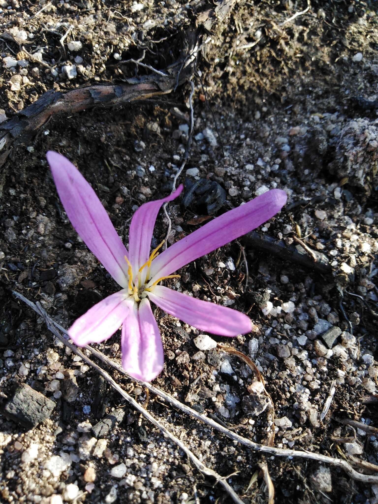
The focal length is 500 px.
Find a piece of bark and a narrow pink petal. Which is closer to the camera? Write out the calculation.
Piece of bark: at (288, 252), depth: about 11.8 cm
Narrow pink petal: at (88, 217), depth: about 9.7 cm
Compare the depths: 9.7 < 11.8
Closer: narrow pink petal
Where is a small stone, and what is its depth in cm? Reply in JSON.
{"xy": [28, 406], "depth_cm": 9.7}
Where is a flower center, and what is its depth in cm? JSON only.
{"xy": [145, 286], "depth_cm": 10.5}
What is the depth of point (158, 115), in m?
0.13
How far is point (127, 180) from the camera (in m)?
0.12
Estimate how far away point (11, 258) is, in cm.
10.9
